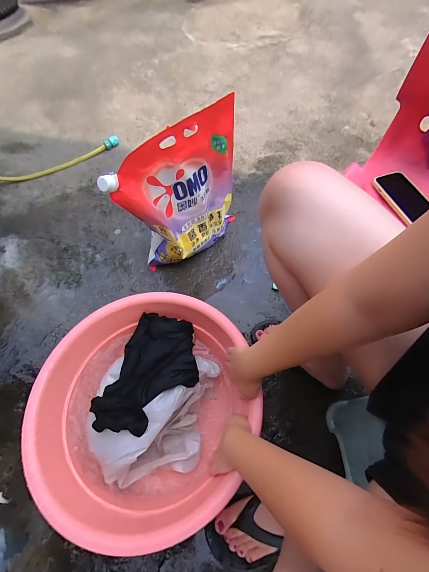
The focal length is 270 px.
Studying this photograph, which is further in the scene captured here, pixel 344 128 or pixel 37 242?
pixel 344 128

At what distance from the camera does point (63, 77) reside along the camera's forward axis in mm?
1133

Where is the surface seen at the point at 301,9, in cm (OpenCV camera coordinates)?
(50.2, -159.0, 153.8)

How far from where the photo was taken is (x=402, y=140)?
59.4 cm

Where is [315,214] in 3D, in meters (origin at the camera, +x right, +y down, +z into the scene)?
(0.143, -0.101, 0.378)

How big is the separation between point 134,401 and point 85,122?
3.631 ft

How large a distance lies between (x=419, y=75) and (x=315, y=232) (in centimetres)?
40.7

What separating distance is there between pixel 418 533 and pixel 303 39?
6.187ft

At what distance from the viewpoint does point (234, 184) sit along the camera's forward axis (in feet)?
3.100

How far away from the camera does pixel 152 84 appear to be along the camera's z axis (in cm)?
118.4

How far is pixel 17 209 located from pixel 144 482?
0.881m

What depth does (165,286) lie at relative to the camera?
798mm

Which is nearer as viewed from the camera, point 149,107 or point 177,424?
point 177,424

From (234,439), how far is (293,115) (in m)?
1.193

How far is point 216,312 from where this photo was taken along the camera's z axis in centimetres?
59.6

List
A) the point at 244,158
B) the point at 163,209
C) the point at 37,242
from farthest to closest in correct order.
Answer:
1. the point at 244,158
2. the point at 37,242
3. the point at 163,209

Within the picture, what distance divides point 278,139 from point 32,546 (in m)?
1.354

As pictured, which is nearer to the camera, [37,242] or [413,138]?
[413,138]

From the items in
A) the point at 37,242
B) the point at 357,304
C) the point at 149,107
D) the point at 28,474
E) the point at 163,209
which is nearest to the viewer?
the point at 357,304

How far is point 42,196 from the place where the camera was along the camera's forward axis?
2.949ft

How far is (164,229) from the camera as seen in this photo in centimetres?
67.3

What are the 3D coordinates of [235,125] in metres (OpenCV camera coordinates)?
(0.084, -0.643, 1.066)

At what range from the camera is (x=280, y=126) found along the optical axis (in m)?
1.068
